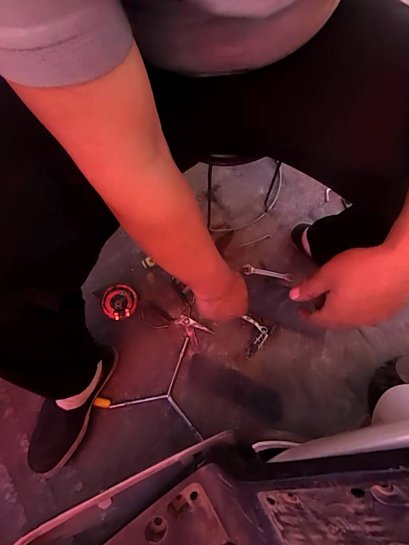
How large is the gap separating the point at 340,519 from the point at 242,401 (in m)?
0.470

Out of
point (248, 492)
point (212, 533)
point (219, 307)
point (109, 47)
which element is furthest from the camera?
point (219, 307)

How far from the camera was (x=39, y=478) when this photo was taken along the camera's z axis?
67.1 cm

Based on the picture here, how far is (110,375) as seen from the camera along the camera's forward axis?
71.3 cm

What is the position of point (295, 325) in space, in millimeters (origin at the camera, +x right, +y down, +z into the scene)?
(235, 134, 733)

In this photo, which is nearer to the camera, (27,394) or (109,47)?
(109,47)

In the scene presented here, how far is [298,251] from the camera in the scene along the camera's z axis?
31.73 inches

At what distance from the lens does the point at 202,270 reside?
0.370 meters

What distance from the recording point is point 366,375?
711 millimetres

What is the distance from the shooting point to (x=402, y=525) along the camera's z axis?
0.211m

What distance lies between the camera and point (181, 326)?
755 millimetres

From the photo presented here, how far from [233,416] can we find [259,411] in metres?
0.062

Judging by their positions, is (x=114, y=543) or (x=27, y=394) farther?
(x=27, y=394)

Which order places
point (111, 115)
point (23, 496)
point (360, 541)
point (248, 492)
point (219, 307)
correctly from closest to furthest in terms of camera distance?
point (111, 115)
point (360, 541)
point (248, 492)
point (219, 307)
point (23, 496)

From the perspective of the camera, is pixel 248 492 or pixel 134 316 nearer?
pixel 248 492

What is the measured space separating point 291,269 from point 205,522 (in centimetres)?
57.6

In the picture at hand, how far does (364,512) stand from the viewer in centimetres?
22.7

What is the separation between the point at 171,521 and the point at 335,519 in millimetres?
195

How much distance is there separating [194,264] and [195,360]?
0.441 m

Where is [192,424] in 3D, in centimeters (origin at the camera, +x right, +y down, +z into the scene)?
(-2.5, 34.9, 68.7)

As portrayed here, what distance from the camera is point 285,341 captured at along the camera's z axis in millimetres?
737

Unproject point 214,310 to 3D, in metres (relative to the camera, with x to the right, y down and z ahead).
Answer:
(0.018, 0.063, 0.488)

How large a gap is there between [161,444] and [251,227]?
579 mm
